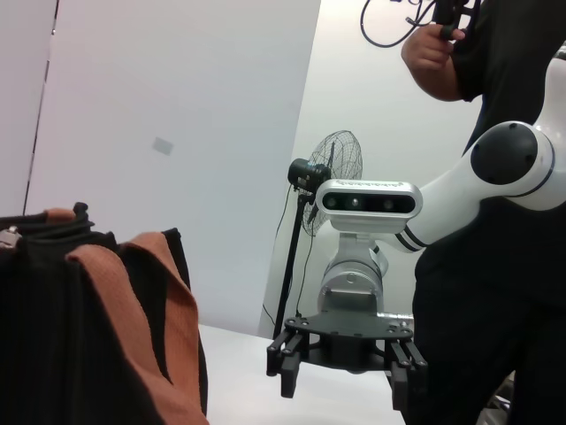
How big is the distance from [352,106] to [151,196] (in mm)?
1433

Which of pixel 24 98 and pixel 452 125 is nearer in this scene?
pixel 24 98

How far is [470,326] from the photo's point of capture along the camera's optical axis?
80.2 cm

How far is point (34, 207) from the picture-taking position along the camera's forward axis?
0.849 metres

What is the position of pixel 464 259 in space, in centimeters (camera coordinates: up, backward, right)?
(-6.7, -80.7, 27.9)

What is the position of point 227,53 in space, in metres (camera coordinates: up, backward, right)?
(0.246, -0.826, -0.075)

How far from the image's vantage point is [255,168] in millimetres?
839

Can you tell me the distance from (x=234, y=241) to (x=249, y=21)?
33.6 cm

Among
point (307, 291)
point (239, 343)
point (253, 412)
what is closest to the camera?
point (253, 412)

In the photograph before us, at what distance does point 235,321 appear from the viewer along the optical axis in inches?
33.68

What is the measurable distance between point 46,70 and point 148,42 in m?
0.161

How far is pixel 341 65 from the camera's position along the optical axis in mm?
2115

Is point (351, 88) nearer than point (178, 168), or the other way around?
point (178, 168)

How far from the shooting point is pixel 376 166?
215.8 centimetres

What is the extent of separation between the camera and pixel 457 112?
2.140 metres

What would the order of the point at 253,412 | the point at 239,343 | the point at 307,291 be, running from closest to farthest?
the point at 253,412 < the point at 239,343 < the point at 307,291

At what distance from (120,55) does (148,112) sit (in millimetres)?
93

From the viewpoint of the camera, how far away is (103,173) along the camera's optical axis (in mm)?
844

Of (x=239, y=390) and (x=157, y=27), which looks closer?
(x=239, y=390)

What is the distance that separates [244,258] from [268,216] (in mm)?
76

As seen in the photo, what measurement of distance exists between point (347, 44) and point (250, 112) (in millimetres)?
1408

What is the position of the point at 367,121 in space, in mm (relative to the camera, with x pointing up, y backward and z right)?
(370, -2138, 358)

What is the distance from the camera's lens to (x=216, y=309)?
2.805 feet
